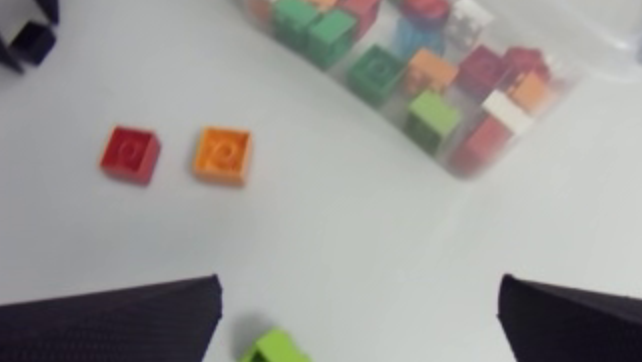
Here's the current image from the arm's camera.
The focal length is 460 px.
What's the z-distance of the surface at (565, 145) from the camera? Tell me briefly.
31.8 centimetres.

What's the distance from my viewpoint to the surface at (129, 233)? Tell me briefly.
Around 28.0 centimetres.

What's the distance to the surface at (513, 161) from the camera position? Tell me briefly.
Depth: 31.0 centimetres.

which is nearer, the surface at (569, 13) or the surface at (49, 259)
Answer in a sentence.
That's the surface at (569, 13).

